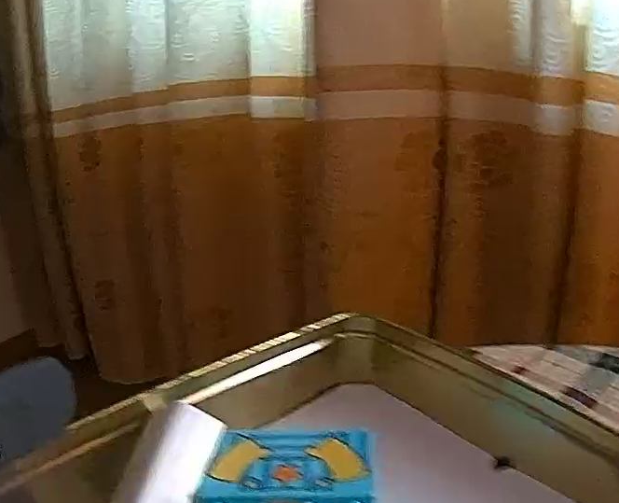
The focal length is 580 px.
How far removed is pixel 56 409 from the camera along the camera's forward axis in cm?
11.8

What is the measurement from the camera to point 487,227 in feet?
2.29

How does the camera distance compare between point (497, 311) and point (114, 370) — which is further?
point (114, 370)

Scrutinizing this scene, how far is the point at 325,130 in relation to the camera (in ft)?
2.21

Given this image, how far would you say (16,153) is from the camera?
1.41m

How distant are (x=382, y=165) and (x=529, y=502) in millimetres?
517

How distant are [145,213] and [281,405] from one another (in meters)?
0.92

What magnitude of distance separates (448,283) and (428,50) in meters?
0.30

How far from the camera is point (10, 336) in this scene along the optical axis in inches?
64.27

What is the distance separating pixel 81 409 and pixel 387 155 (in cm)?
105.0

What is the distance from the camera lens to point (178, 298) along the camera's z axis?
1.13 m

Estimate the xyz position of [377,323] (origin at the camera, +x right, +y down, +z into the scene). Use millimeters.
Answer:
(33, 35, 281)

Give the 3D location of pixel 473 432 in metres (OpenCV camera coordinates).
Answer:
(0.077, 0.081, 0.248)

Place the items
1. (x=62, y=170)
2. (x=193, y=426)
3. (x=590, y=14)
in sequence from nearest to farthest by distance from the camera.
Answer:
(x=193, y=426), (x=590, y=14), (x=62, y=170)

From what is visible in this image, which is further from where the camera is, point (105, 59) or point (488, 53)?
point (105, 59)

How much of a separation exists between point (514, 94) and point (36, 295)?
4.657 feet

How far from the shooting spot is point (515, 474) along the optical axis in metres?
0.23

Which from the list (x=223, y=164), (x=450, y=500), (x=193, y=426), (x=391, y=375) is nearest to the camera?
(x=193, y=426)

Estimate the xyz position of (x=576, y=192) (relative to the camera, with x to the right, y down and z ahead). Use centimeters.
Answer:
(29.2, -8.1, 59.3)

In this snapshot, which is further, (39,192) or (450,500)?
(39,192)

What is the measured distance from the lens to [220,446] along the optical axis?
0.669ft

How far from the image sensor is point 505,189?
0.67 m

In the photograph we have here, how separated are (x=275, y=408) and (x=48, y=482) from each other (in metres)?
0.12
